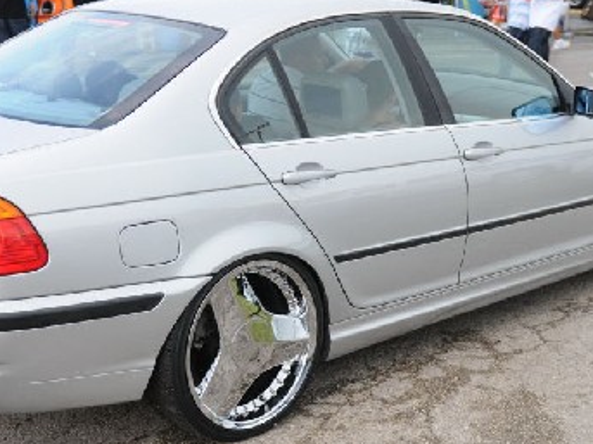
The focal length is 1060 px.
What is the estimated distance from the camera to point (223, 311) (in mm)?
3448

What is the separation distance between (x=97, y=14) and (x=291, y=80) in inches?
35.4

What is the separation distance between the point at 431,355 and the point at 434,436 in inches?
30.8

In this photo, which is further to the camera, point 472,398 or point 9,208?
point 472,398

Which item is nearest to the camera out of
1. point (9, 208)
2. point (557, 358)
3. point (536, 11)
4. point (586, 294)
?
point (9, 208)

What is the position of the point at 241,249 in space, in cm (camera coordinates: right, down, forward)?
(-17, 9, 333)

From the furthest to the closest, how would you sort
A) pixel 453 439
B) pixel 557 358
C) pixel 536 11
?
pixel 536 11 → pixel 557 358 → pixel 453 439

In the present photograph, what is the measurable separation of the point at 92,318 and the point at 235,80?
97 cm

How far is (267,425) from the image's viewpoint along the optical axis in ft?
11.9

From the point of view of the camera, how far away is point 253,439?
3.57m

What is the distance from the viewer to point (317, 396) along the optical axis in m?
3.94

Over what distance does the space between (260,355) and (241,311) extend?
0.18 meters

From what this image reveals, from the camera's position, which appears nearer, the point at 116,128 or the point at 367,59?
the point at 116,128

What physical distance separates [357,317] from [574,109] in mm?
1518

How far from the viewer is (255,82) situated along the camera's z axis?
3594mm

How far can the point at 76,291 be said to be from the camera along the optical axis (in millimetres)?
3021

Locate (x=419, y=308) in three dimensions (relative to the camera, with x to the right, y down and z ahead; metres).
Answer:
(0.47, 0.33, 4.06)

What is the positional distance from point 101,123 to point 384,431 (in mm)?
1415

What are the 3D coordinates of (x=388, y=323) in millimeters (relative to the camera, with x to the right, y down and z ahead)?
(341, 380, 3958)

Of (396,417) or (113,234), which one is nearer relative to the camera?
(113,234)

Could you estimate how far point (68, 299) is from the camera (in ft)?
9.88

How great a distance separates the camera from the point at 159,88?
3.39 metres

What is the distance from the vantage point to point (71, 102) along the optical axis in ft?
11.5
